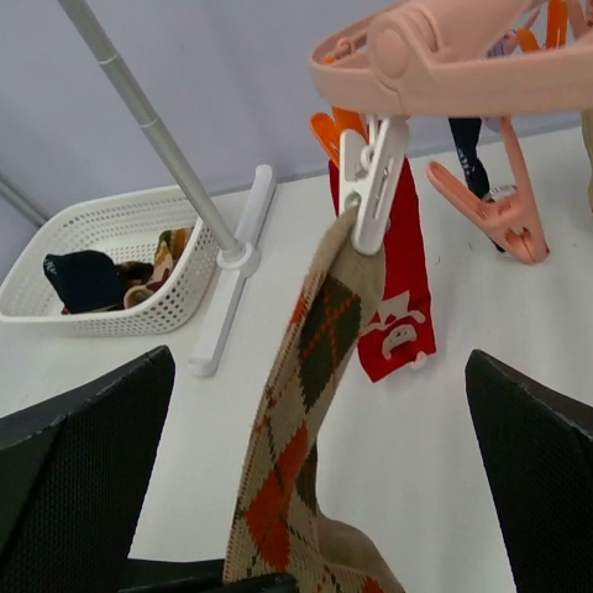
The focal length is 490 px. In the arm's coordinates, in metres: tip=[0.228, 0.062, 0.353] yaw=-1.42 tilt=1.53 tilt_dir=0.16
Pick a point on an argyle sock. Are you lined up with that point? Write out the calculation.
Argyle sock: pixel (307, 371)
Where the gripper would land if lowered straight down: (469, 550)
Gap right in the image ≈ -0.014 m
Gap up in the image ≈ 0.011 m
Image right, in the arm's axes = (cos(yaw), sin(yaw)) = (cos(-1.42), sin(-1.42)) = (0.150, -0.989)
Image up, in the arm's axes = (-sin(yaw), cos(yaw)) = (0.989, 0.150)
Move = gap right * image right + gap up * image up = -0.014 * (0.150, -0.989) + 0.011 * (0.989, 0.150) = (0.009, 0.015) m
Goal = tip + move = (0.228, 0.062) + (0.009, 0.015) = (0.237, 0.077) m
Length of the move = sqrt(0.009^2 + 0.015^2) = 0.017 m
Lined up (within 0.02 m)? 0.017 < 0.02, so yes
